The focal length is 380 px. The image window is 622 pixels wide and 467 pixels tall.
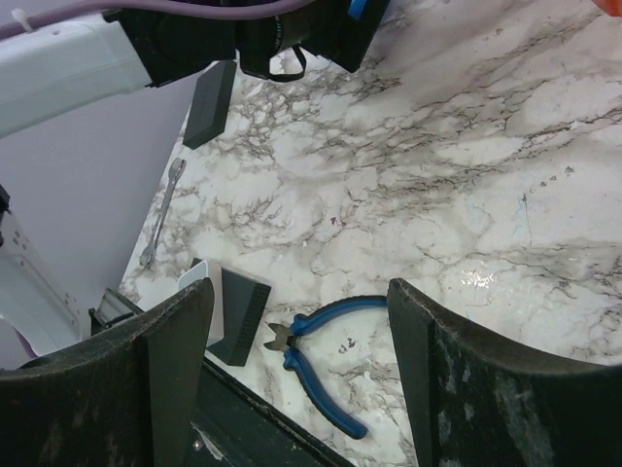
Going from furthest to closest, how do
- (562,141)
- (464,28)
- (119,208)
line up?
(119,208) > (464,28) > (562,141)

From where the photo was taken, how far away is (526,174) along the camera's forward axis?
0.30 meters

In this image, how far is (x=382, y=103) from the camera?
0.43m

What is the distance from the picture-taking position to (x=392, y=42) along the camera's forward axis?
45.4 cm

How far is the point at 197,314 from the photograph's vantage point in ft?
0.42

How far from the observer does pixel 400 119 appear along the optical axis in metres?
0.41

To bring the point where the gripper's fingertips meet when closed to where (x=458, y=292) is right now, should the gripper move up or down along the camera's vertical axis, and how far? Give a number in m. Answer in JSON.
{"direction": "down", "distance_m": 0.026}

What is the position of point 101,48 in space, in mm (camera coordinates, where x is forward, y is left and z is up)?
(264, 149, 132)

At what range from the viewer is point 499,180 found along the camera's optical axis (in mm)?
314

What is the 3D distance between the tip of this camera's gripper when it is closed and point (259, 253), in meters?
0.35

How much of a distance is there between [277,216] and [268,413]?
0.764ft

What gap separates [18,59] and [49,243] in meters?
0.57

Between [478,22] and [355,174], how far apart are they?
0.638 feet

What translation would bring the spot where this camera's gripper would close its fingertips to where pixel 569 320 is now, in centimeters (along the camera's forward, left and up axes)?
(10.2, -17.6, -3.7)

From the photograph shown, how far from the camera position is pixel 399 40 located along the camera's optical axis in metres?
0.45

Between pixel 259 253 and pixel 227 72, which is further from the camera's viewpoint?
pixel 227 72

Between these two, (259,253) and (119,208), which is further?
(119,208)

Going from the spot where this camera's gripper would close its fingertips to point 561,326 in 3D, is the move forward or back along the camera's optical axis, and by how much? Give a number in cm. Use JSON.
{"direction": "forward", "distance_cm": 10.4}

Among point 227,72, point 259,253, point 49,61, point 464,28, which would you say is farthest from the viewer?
point 227,72

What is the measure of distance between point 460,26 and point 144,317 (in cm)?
42.4

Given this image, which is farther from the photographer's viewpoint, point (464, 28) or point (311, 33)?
point (464, 28)

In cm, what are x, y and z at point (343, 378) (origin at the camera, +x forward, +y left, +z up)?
(35.3, -2.7, -13.2)

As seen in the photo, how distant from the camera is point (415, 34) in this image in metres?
0.43

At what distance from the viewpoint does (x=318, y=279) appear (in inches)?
16.28

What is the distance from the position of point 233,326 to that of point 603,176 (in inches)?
14.84

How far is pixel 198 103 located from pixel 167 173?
0.526ft

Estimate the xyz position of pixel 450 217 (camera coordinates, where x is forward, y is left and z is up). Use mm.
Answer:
(333, -119, 17)
